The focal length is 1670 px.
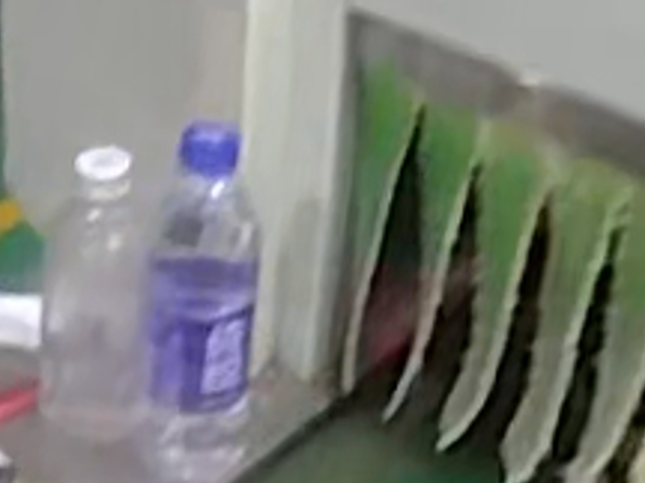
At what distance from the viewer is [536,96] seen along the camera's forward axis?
86.9 cm

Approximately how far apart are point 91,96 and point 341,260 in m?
0.184

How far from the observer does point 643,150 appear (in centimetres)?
84.3

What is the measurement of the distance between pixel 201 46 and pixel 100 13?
9.4cm

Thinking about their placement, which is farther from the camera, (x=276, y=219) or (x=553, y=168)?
(x=276, y=219)

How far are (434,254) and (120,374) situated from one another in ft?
0.615

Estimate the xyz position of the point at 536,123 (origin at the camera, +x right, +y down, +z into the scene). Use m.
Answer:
(0.107, -0.059, 0.871)

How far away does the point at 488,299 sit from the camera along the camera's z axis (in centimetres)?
94.9

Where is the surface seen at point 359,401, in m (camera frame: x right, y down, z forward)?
(0.023, 0.099, 1.042)

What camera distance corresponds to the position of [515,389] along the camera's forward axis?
38.55 inches

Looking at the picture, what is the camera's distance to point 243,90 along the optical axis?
91.7 centimetres

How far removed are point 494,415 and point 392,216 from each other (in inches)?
5.25

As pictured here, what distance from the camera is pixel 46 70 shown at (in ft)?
3.471

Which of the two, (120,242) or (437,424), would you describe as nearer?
(120,242)

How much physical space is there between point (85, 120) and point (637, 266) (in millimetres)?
351

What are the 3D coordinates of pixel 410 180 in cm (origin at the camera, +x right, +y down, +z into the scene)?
(4.8, -3.4, 94.3)

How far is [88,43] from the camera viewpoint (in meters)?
1.012

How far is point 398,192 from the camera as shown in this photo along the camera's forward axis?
3.121 feet

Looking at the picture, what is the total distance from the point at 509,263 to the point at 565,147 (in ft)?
0.284

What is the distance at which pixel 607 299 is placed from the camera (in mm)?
910
